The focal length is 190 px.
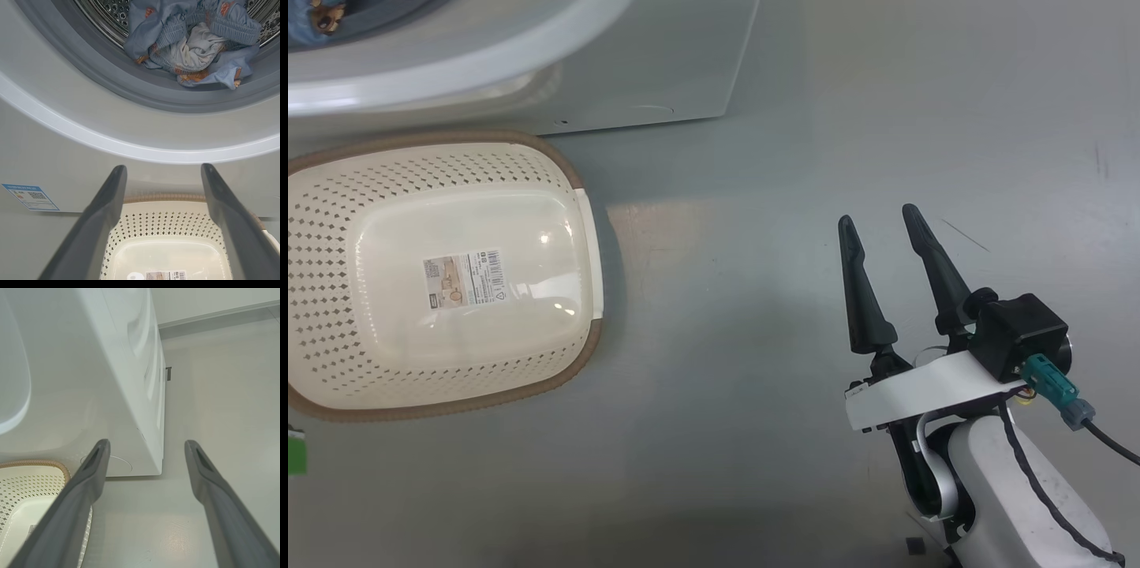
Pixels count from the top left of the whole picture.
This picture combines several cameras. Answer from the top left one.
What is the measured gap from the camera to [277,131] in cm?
23.5

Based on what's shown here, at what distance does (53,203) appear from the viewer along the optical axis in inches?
14.75

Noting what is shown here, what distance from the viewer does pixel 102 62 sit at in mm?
212

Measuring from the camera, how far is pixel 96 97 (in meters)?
0.240

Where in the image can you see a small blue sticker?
(30,196)

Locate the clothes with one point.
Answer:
(192, 42)

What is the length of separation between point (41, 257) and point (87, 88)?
30.9 centimetres

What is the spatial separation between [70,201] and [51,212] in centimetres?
5.5

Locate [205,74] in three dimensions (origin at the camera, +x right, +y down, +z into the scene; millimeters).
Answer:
(74, -75, 214)

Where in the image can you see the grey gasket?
(129, 83)

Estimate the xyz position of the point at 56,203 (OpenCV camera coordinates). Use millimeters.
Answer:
(-157, 120, 374)

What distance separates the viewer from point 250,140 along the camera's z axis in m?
0.251

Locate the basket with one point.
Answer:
(164, 225)

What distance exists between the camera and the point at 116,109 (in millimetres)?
250

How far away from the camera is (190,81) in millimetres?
214

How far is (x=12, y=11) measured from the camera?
0.179 metres
